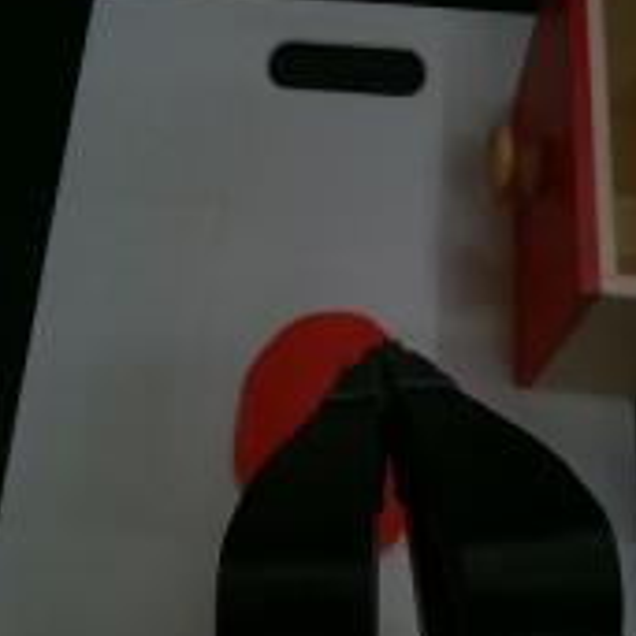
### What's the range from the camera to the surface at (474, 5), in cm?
The camera is 31.8 cm from the surface at (474, 5).

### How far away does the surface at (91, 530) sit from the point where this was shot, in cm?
26.0 cm from the camera.

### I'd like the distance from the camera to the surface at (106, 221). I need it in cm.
About 29.5 cm.

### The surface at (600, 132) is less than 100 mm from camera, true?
No.

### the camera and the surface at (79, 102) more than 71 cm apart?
No.

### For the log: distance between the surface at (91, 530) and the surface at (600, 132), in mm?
Looks like 236 mm.

